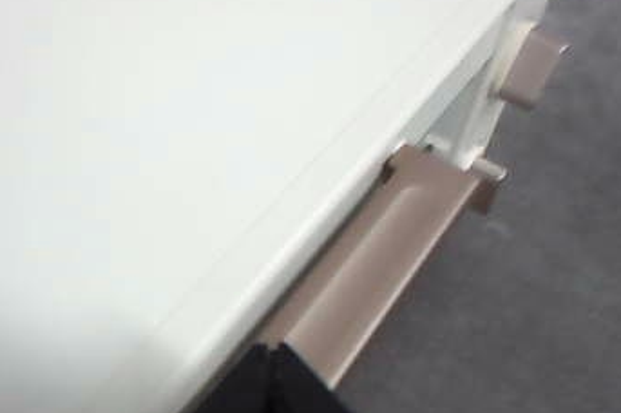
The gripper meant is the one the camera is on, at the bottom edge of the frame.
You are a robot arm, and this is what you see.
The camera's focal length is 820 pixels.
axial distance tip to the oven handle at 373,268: 9.8 cm
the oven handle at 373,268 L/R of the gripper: right
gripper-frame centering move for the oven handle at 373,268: right: 2.7 cm, down: 2.3 cm
